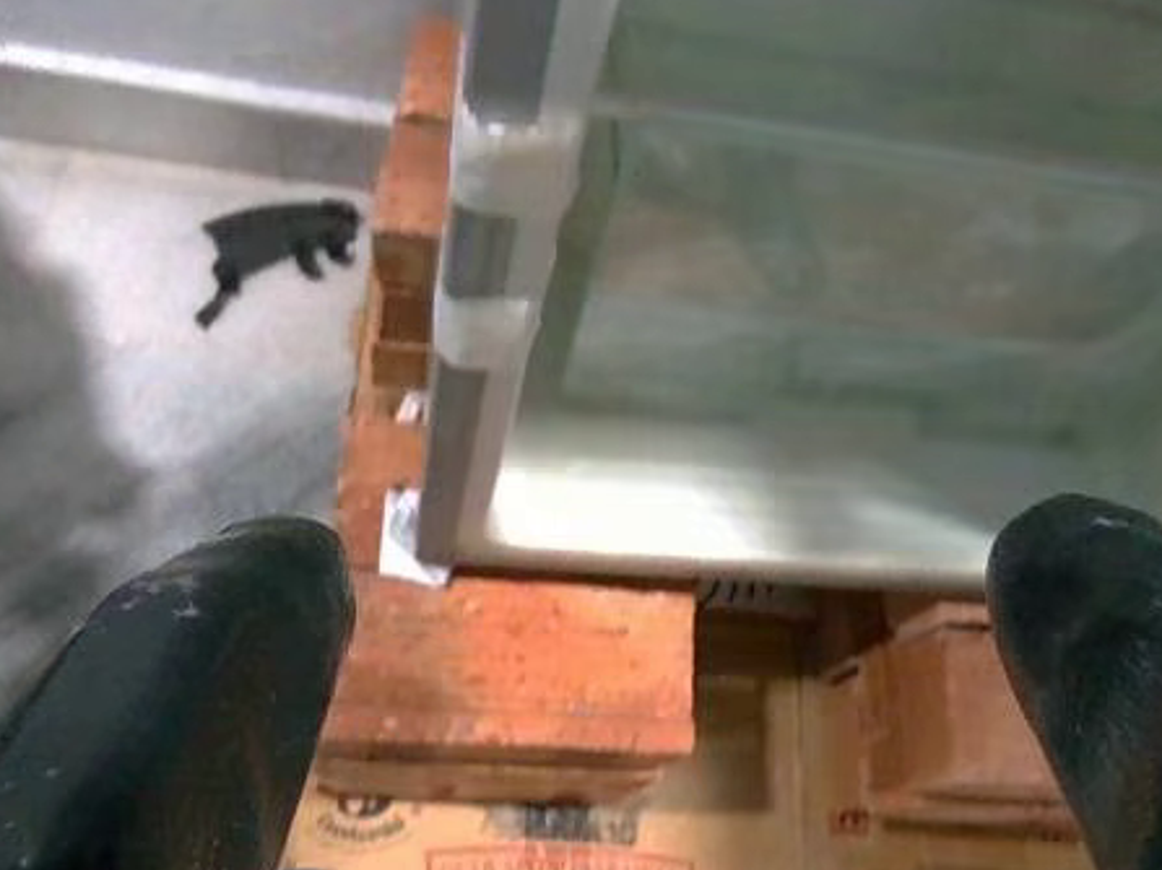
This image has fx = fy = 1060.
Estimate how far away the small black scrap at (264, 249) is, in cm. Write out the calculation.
Physical size ~ 12.4 cm
Edges: (214, 272), (354, 209)
Apparent size = sqrt((354 - 214)**2 + (272 - 209)**2) = 154 px
Depth = focal length * physical size / apparent size = 1060 * 12.4 / 154 = 85.4 cm
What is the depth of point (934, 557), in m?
0.585
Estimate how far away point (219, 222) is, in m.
0.844
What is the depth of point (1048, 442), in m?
0.622
